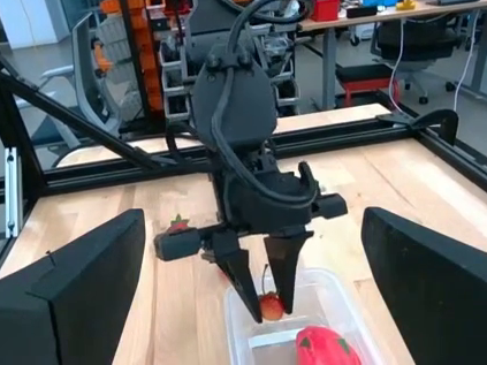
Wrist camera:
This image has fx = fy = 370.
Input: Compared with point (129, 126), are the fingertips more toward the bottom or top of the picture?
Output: The fingertips are closer to the bottom edge than point (129, 126).
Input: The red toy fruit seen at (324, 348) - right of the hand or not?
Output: yep
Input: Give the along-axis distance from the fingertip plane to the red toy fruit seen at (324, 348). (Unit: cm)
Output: About 14.5 centimetres along the axis.
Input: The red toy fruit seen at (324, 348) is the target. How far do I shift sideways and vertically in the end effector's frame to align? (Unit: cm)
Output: Move the gripper 8.1 centimetres right and 20.8 centimetres down.
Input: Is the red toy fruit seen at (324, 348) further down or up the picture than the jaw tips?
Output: The red toy fruit seen at (324, 348) is further down in the picture.
